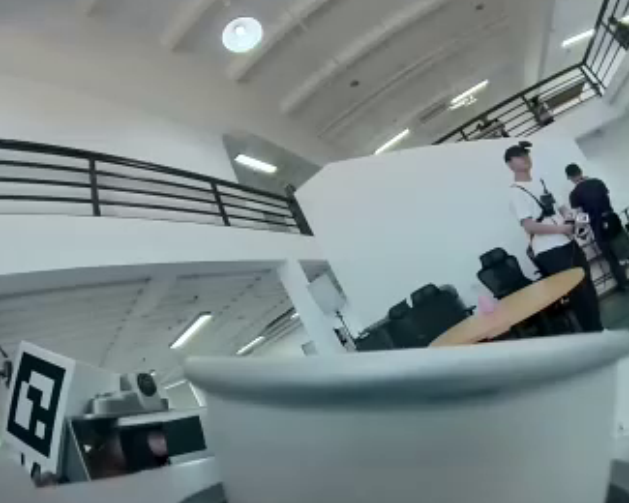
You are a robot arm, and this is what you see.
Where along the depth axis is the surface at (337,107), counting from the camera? 6.77 metres
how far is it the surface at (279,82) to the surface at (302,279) 4.27 metres
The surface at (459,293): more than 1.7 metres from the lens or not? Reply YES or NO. YES
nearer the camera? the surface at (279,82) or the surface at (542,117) the surface at (542,117)
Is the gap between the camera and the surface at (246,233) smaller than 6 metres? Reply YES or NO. YES
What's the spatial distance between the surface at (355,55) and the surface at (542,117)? 3.75 metres
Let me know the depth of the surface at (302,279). 3.97 metres
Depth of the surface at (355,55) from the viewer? 5.48 metres
